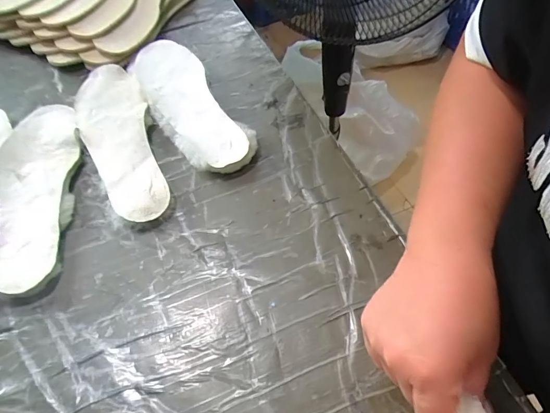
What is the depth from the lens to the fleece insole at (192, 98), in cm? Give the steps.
Opposite edges: (143, 48), (238, 170)
Real span across the view ≈ 21.3 cm
Span in the image = √((238 − 143)² + (170 − 48)²) = 155 px
Focal length ≈ 400 px
Depth = focal length × real span / span in the image = 400 × 21.3 / 155 = 55.0 cm
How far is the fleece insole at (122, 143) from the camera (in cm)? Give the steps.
Opposite edges: (99, 66), (140, 222)
Real span across the view ≈ 20.9 cm
Span in the image = √((140 − 99)² + (222 − 66)²) = 161 px
Depth = focal length × real span / span in the image = 400 × 20.9 / 161 = 51.9 cm
